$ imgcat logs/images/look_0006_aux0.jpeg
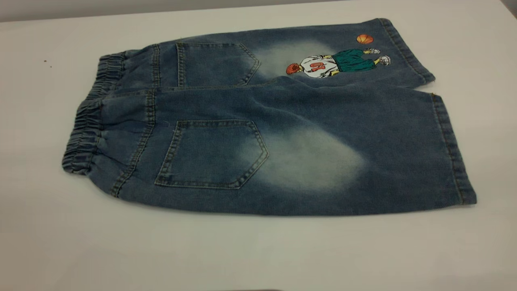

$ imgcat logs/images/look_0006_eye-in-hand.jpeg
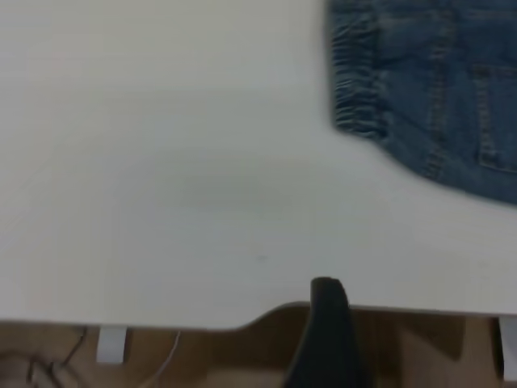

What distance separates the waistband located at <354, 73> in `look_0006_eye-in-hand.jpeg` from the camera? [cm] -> Roughly 45.6 cm.
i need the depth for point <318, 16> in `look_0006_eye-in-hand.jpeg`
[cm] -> Around 50.5 cm.
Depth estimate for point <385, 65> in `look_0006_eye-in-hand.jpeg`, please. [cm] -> I'd say 45.7 cm.
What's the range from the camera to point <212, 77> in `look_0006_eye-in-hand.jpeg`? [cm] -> It's 47.3 cm away.
